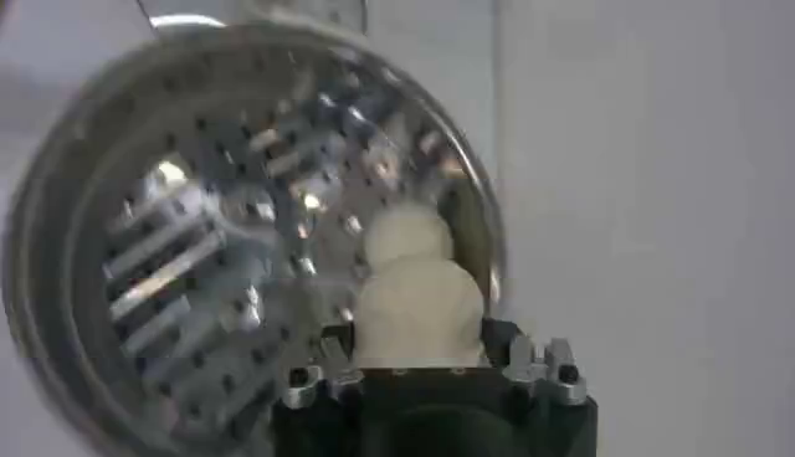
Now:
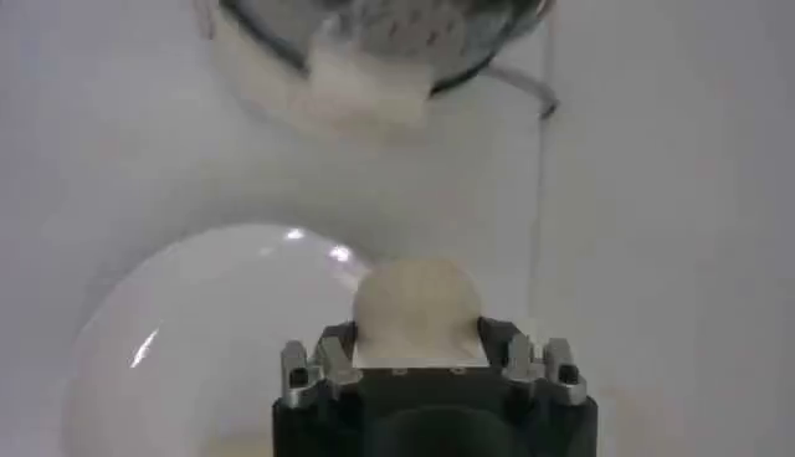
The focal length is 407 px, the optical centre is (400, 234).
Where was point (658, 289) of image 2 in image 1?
out of view
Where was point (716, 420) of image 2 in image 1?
out of view
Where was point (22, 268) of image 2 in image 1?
out of view
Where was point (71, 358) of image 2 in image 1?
out of view
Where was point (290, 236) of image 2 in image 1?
out of view
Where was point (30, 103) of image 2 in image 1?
out of view
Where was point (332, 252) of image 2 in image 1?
out of view
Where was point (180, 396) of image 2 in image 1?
out of view
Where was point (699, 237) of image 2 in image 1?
out of view
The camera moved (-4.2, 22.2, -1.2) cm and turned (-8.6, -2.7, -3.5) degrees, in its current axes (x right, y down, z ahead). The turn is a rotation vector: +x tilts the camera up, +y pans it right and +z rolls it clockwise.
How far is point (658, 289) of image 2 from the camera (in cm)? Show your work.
In image 1: out of view, so can't triangulate
Estimated depth ≈ 37.5 cm
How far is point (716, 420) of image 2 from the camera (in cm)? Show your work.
In image 1: out of view, so can't triangulate
Estimated depth ≈ 31.3 cm
